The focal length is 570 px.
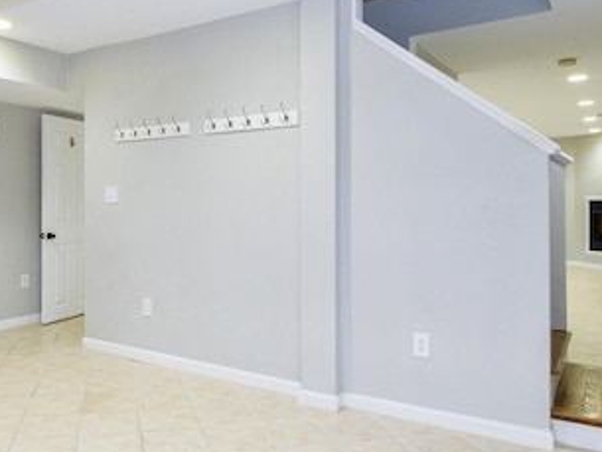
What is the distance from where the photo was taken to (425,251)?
127 inches

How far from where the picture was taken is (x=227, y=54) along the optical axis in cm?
363

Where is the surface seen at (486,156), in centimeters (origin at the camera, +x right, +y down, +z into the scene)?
(88, -35, 308)

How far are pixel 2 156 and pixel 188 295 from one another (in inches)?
93.8

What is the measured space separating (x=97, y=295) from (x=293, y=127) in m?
2.04

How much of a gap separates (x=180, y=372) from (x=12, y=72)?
250 centimetres

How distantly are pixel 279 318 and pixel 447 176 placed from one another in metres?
1.26

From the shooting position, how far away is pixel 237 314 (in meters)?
3.68

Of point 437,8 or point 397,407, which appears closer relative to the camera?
point 397,407

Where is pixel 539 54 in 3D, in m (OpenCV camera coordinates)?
(1.75, -1.32, 4.74)

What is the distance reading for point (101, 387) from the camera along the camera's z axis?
3.47 meters

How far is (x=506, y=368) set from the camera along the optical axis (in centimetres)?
310

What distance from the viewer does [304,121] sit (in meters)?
3.34

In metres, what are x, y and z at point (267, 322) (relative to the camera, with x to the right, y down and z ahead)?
(-0.23, 0.59, 3.59)

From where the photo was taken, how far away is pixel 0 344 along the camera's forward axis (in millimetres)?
4288

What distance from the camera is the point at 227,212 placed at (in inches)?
145

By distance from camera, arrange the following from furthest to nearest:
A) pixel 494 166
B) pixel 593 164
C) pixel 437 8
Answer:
pixel 593 164, pixel 437 8, pixel 494 166

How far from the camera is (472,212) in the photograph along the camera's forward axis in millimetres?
3127

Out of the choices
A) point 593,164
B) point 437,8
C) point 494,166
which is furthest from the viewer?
point 593,164

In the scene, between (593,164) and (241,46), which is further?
(593,164)

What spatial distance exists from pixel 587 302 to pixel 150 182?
5.55m

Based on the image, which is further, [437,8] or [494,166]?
[437,8]

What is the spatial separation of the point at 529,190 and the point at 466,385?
1023 mm
